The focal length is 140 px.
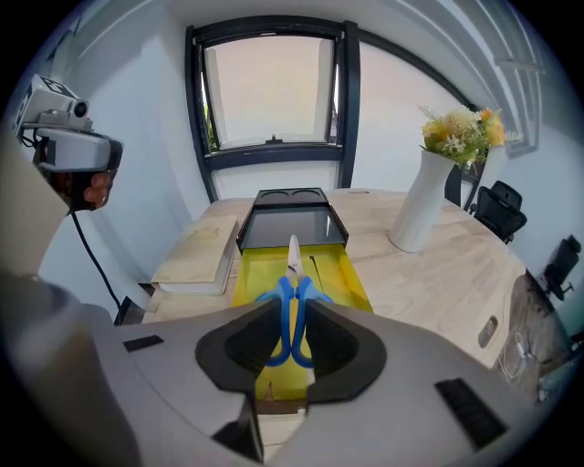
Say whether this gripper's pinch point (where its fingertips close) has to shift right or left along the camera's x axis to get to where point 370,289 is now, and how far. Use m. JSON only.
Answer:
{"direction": "right", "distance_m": 0.155}

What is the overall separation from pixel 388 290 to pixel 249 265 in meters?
0.286

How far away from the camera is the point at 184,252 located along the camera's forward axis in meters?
0.258

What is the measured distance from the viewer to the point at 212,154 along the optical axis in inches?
27.24

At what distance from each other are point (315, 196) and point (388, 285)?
29.3cm

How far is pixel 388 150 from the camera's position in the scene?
33.15 inches

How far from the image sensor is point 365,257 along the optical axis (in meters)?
0.300

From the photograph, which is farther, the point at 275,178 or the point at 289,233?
the point at 275,178

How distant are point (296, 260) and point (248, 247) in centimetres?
13.2

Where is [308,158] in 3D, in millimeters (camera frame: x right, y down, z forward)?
(100, -476, 821)

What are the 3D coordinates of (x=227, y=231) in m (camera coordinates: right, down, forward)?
(-0.161, -0.001, 0.316)

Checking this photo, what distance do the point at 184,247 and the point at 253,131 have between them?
3.068 feet

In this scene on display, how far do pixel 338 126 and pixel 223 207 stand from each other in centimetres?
83.3

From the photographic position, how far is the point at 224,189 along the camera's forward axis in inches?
34.50

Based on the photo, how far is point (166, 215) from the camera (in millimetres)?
531

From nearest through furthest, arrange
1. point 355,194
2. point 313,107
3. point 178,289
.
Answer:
point 178,289, point 355,194, point 313,107

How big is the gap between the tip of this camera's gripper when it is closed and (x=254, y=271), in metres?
0.181

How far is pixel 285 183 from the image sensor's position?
937 mm

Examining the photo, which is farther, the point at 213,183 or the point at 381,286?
the point at 213,183

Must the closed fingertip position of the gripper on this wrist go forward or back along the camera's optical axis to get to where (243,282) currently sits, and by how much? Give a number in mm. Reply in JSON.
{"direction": "forward", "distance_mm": 118}

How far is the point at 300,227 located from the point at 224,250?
0.167 m

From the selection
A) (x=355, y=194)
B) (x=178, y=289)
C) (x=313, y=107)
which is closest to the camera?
(x=178, y=289)

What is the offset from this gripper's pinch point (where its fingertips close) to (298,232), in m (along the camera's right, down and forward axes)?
(0.018, -0.052, 0.172)

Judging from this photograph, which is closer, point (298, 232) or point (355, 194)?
point (298, 232)

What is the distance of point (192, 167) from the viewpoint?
611mm

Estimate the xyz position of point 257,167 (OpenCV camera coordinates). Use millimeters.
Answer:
(-232, -421, 831)

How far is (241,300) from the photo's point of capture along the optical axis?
0.203 meters
